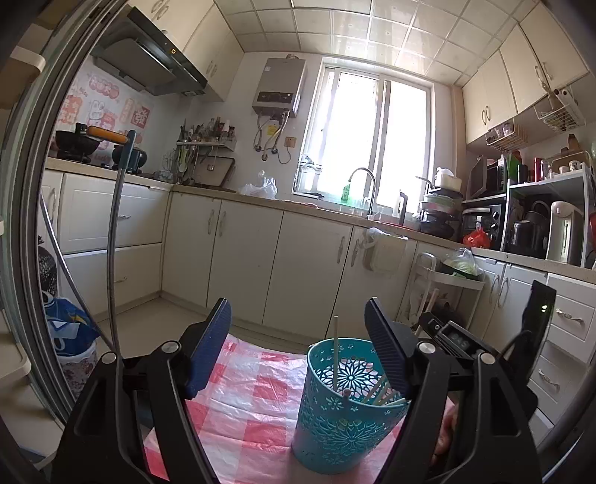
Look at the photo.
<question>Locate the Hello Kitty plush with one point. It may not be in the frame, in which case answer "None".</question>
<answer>None</answer>
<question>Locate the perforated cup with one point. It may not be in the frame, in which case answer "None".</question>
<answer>(346, 402)</answer>
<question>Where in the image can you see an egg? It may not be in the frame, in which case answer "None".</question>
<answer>None</answer>
